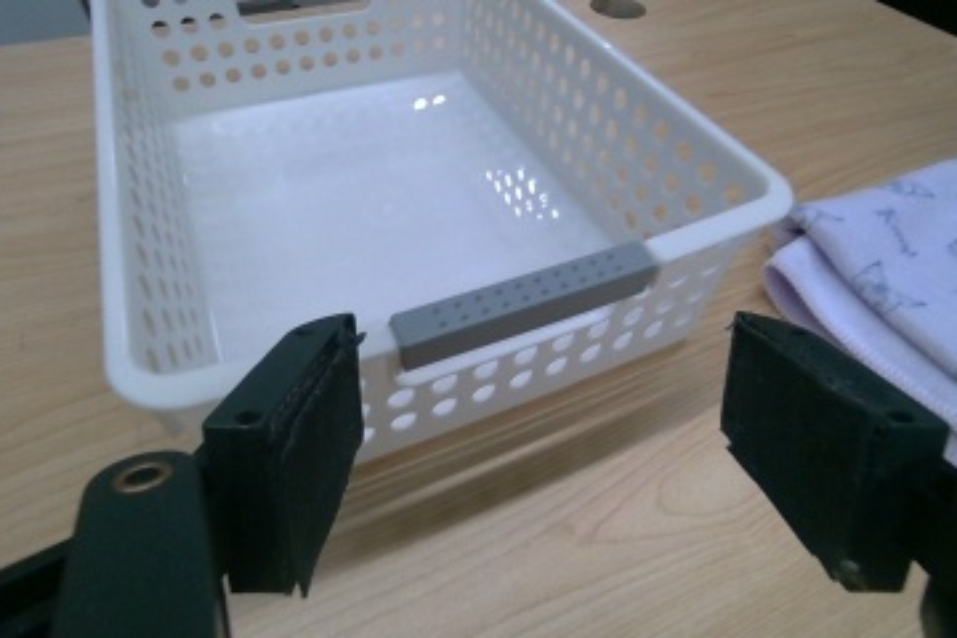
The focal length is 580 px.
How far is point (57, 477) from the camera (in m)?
0.20
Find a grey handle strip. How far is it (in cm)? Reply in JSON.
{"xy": [485, 315], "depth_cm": 15.1}
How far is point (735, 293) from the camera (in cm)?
27.6
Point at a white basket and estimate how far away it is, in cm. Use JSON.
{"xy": [368, 158], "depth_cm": 33.3}
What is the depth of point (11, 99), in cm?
36.2
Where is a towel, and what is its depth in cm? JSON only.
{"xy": [907, 264], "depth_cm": 25.9}
